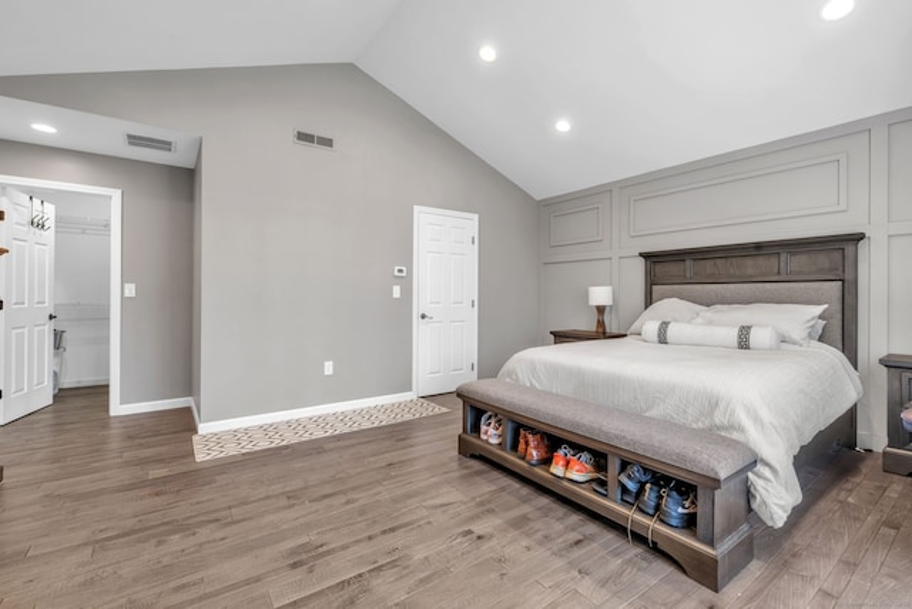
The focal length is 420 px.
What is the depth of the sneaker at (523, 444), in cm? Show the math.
Edges: (525, 428), (521, 457)
Actual size across the view: about 17.1 cm
Size in pixels = sqrt((525 - 521)^2 + (457 - 428)^2) = 29 px
Distance = focal length * actual size / size in pixels = 420 * 17.1 / 29 = 247.7 cm
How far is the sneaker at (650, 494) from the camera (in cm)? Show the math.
Edges: (655, 477), (646, 514)
Actual size across the view: about 16.3 cm
Size in pixels = sqrt((655 - 646)^2 + (514 - 477)^2) = 38 px
Distance = focal length * actual size / size in pixels = 420 * 16.3 / 38 = 180.2 cm
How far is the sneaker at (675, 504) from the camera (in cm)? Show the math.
Edges: (677, 485), (677, 528)
Actual size across the view: about 17.3 cm
Size in pixels = 528 - 485 = 43 px
Distance = focal length * actual size / size in pixels = 420 * 17.3 / 43 = 169.0 cm
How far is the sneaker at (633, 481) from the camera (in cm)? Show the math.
Edges: (645, 467), (622, 499)
Actual size across the view: about 17.5 cm
Size in pixels = sqrt((645 - 622)^2 + (499 - 467)^2) = 39 px
Distance = focal length * actual size / size in pixels = 420 * 17.5 / 39 = 188.5 cm
